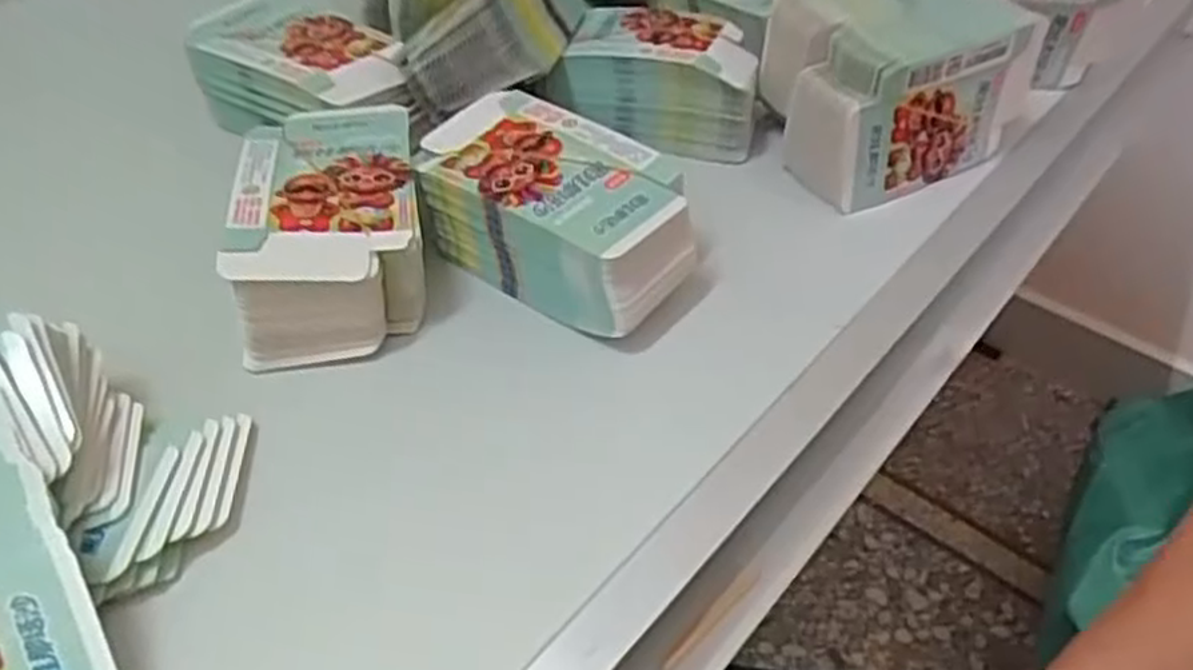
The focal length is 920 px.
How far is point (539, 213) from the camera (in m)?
0.448
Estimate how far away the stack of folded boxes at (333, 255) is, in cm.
46.6
